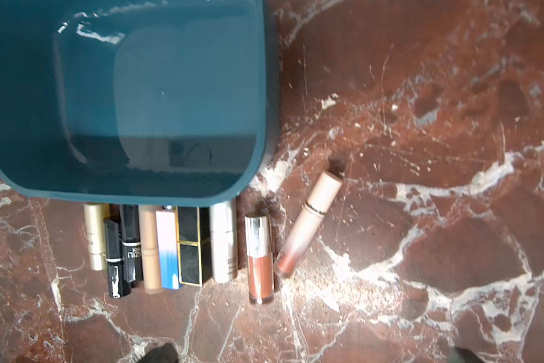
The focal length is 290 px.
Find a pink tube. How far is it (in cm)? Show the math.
Location: (309, 221)
Opposite edges: (279, 275), (333, 174)
Size in the image = sqrt((333 - 279)^2 + (275 - 174)^2) = 115 px
Physical size: about 9.4 cm
Distance from the camera = focal length * physical size / size in the image = 290 * 9.4 / 115 = 23.7 cm
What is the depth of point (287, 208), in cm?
25.5
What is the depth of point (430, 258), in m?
0.234
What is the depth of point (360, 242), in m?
0.245
